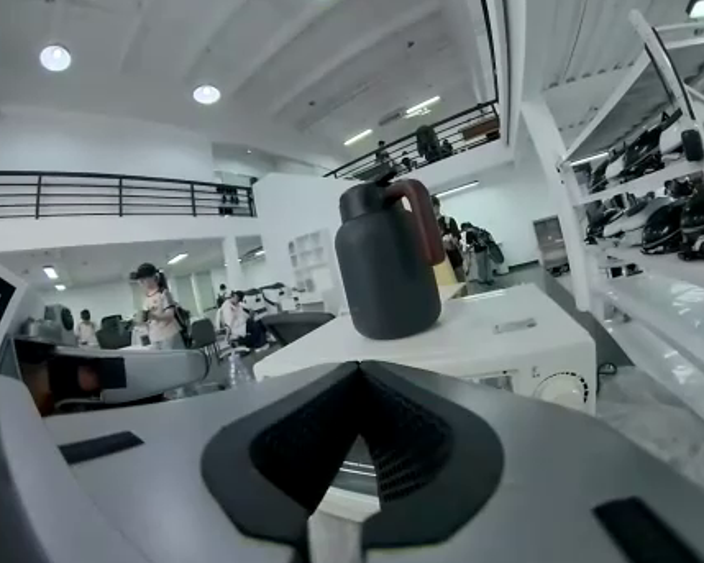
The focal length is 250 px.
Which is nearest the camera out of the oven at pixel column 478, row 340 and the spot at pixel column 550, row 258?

The oven at pixel column 478, row 340 sits closer.

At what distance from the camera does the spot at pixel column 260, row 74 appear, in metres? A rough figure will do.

Estimated at 4.1 meters.

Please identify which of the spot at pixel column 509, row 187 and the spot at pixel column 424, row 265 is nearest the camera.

Looks like the spot at pixel column 424, row 265.

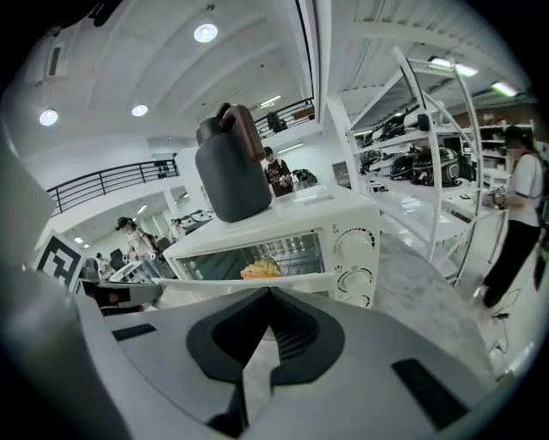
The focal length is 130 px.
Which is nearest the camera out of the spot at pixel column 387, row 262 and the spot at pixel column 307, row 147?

The spot at pixel column 387, row 262 sits closer.

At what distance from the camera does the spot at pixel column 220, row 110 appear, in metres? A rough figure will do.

Estimated at 0.2 meters.

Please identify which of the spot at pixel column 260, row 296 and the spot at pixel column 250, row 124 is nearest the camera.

Looks like the spot at pixel column 260, row 296.

